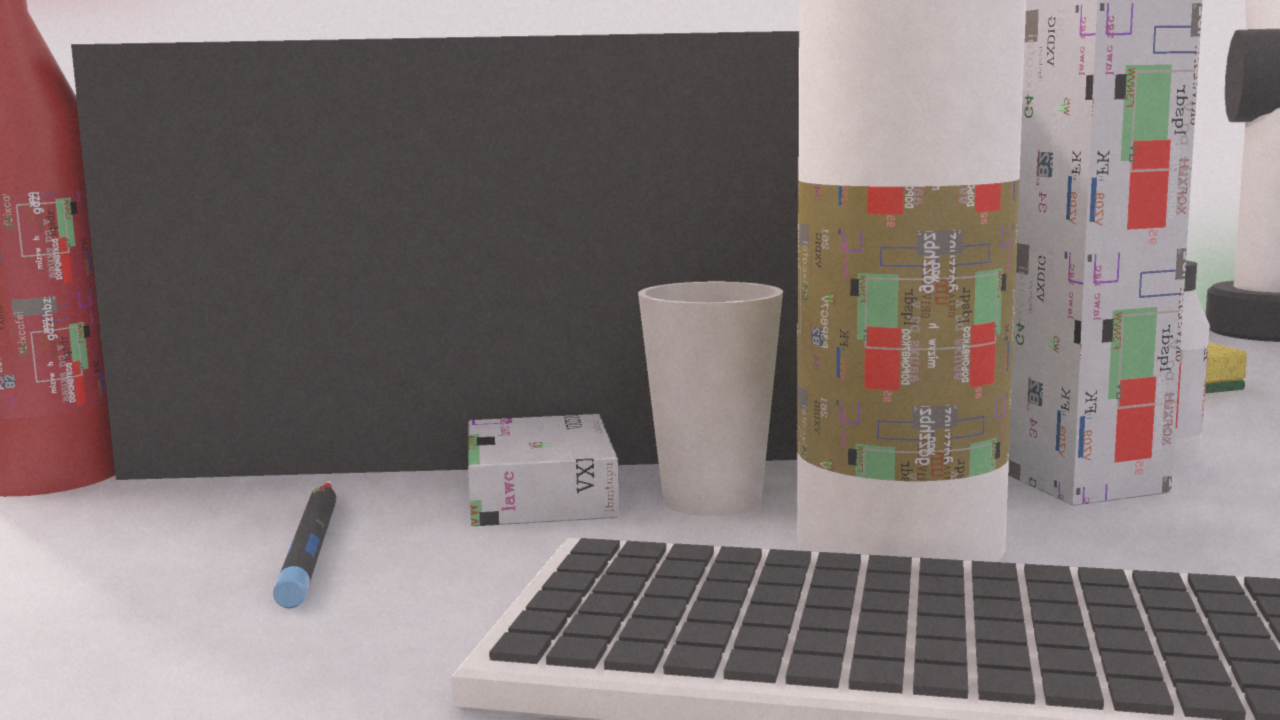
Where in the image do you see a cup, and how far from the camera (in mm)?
(711, 390), 585 mm

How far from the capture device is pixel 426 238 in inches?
26.01

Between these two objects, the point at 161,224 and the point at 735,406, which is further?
the point at 161,224

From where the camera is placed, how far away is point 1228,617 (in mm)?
435

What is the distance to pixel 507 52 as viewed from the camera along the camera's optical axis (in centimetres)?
64.4

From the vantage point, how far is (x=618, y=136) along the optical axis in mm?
654

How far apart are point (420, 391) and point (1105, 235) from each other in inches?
13.45

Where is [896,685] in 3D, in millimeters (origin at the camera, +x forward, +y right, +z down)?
(391, 77, 97)

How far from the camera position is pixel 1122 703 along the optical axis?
1.236ft

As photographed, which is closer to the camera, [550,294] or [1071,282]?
[1071,282]

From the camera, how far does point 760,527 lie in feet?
1.921

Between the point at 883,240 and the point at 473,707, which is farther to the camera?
the point at 883,240

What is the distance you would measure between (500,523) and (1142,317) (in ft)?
1.010

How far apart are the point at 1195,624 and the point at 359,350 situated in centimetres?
41.6

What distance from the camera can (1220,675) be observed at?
1.287 ft

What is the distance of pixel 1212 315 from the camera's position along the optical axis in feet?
3.319

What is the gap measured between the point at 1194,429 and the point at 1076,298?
128mm

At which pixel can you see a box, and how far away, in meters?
(541, 470), 0.593 meters

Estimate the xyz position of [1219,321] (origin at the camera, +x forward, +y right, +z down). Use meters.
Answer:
(1.003, 0.444, -0.029)
